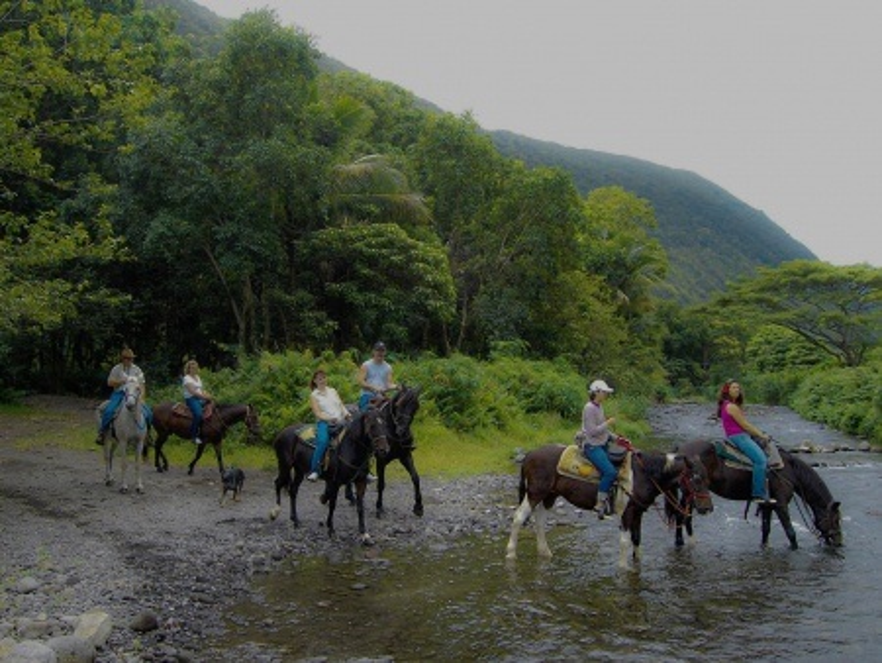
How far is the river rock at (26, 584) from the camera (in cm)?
794.7
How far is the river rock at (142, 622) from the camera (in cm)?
724.4
